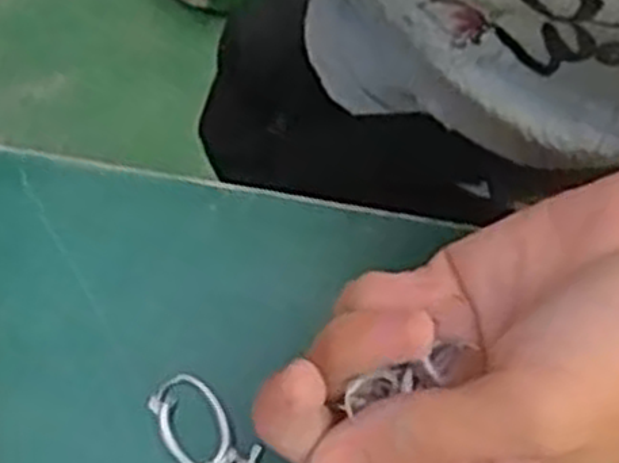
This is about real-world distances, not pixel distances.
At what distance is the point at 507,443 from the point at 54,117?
1.011 meters

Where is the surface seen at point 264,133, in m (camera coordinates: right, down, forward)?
(-0.024, -0.054, 0.555)

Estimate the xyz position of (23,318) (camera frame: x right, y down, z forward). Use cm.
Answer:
(-8.4, 2.6, 30.5)

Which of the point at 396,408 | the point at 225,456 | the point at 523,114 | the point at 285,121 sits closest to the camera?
the point at 396,408

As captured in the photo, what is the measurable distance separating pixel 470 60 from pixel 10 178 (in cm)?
14.7

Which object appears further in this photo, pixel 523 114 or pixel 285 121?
pixel 285 121

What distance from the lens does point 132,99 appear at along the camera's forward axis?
3.770 ft

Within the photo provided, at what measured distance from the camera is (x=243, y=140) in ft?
1.861

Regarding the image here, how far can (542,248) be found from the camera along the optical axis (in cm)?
23.7

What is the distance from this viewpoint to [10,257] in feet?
1.025

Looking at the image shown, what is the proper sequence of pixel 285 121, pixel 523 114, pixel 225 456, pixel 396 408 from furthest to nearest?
pixel 285 121, pixel 523 114, pixel 225 456, pixel 396 408

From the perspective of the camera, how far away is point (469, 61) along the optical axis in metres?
0.299

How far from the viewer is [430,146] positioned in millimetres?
447

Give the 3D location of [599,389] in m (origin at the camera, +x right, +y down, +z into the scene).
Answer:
(0.061, 0.033, 0.204)

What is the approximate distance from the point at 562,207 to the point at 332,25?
0.765 ft

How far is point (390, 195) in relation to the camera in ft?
1.464

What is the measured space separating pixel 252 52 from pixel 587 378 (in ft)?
1.433

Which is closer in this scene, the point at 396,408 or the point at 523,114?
the point at 396,408

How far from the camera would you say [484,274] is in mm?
246

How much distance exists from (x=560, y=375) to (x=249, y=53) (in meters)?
0.434

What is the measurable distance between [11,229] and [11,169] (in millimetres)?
20

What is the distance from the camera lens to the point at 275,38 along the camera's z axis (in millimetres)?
604
